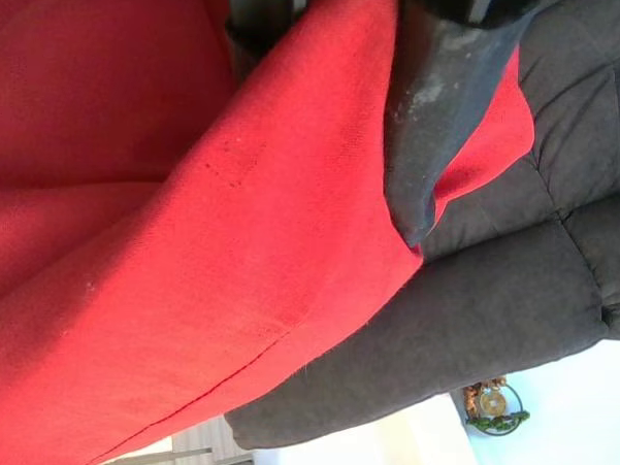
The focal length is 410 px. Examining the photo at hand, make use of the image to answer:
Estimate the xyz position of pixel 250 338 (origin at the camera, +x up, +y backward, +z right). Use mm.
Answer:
(-18, -68, -10)

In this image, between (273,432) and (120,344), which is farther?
(273,432)

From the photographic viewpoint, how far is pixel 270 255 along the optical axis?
0.060 metres

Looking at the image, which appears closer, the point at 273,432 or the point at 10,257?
the point at 10,257

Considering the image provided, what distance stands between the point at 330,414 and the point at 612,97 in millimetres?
672

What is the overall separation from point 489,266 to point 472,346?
0.425 ft

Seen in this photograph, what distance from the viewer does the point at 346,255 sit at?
64 mm

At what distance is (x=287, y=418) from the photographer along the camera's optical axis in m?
0.695

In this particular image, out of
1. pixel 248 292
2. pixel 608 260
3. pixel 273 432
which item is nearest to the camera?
pixel 248 292

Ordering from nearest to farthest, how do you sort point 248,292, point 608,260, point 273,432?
point 248,292, point 608,260, point 273,432

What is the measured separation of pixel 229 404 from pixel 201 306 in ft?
0.136

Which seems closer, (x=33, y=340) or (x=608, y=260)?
(x=33, y=340)

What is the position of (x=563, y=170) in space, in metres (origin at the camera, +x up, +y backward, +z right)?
(0.099, -0.645, 0.406)

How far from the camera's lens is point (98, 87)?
0.284ft

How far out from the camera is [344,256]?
64mm

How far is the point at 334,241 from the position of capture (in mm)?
62

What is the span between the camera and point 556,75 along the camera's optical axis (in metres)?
0.640

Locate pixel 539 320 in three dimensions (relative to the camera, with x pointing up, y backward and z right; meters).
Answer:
(-0.134, -0.609, 0.348)

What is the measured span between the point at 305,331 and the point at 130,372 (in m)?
0.033

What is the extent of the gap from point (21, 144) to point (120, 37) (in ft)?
0.104

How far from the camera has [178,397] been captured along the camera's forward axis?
0.083 m

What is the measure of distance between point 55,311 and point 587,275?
71.8 centimetres

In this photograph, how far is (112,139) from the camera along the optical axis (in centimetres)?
8.6
